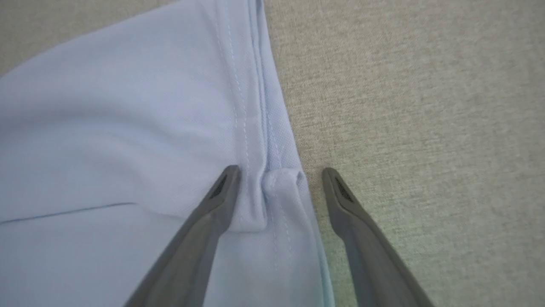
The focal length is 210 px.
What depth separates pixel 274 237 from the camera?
10.1cm

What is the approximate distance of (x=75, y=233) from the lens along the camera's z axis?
0.378 feet

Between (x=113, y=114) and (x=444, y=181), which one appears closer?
(x=444, y=181)

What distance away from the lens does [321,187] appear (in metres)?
0.101

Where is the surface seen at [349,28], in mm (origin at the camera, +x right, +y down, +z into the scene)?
(40, -65, 109)

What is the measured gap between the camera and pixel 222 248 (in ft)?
0.339

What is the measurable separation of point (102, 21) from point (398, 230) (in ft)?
0.702

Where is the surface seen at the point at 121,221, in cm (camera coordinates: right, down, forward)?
(-8.2, 3.7, 11.2)

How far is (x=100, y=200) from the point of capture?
115 millimetres

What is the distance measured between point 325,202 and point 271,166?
3.1 cm

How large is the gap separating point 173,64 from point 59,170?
0.303ft

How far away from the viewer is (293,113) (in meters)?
0.107

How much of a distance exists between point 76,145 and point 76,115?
17mm

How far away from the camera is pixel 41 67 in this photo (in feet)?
0.404

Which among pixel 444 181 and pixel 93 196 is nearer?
pixel 444 181

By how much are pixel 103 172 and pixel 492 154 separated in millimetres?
196

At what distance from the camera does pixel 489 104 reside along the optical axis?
0.314 feet

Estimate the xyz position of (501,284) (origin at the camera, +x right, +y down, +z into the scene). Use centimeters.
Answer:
(10.1, 5.8, 8.7)

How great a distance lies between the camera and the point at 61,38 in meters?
0.140

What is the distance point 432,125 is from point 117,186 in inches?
6.41
